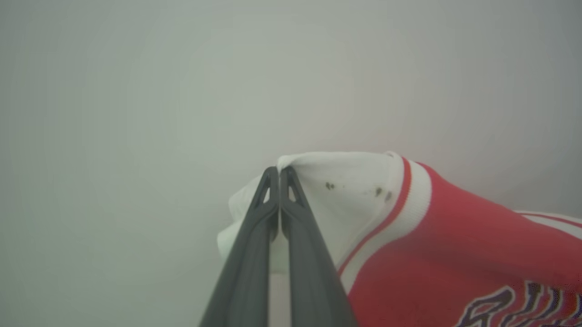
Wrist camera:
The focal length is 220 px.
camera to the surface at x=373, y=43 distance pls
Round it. Roughly 17 centimetres from the viewpoint.
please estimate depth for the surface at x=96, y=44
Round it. About 16 centimetres from the camera.
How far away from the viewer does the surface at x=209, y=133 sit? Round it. I'd say 17 centimetres.
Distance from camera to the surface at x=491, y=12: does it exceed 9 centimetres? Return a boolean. true
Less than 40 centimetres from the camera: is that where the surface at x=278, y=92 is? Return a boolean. true
